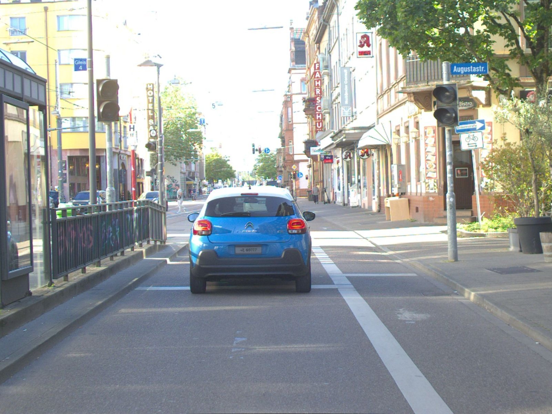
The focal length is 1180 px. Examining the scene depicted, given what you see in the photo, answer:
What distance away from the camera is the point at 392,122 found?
46802mm

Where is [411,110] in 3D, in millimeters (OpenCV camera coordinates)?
(4978, -3517, 43390)

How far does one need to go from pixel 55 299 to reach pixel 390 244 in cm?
1619

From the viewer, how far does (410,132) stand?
143 feet

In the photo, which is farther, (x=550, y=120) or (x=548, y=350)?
(x=550, y=120)

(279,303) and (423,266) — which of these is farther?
(423,266)

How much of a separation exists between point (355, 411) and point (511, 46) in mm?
29019

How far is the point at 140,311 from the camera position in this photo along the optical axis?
14197 mm

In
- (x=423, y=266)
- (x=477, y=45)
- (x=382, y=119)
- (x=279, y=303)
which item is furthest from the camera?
(x=382, y=119)

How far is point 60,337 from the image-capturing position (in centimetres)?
1122

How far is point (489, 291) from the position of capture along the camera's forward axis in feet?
50.1

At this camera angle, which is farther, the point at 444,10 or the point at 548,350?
the point at 444,10

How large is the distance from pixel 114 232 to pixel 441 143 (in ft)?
66.3

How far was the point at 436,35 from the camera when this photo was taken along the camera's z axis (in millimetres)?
30862

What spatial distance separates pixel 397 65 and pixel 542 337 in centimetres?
3692

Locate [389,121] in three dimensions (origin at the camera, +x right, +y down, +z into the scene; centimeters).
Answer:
(449, -335, 4677)

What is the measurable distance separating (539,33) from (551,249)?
38.4 feet

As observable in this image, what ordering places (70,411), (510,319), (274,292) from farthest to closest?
(274,292)
(510,319)
(70,411)

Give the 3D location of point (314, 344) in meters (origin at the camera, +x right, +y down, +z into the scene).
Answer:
(0.36, 1.28, 11.12)

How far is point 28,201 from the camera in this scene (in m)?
12.6

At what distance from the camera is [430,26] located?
2973 cm

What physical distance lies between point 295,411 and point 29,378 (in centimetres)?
260

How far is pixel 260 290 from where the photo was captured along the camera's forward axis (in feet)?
54.9
